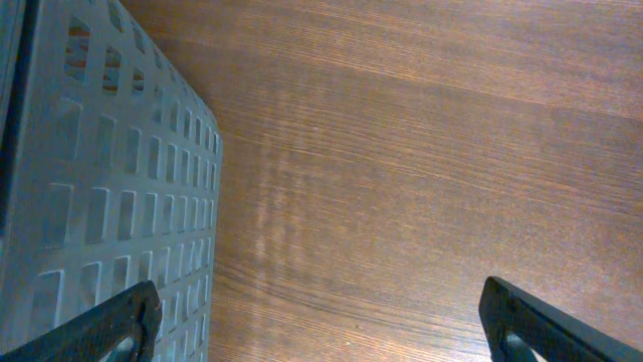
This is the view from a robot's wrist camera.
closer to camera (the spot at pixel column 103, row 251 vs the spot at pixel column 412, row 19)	the spot at pixel column 103, row 251
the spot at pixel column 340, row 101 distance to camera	37.5 cm
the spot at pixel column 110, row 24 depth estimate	16.1 cm
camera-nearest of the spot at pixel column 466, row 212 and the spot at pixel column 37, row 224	the spot at pixel column 37, row 224
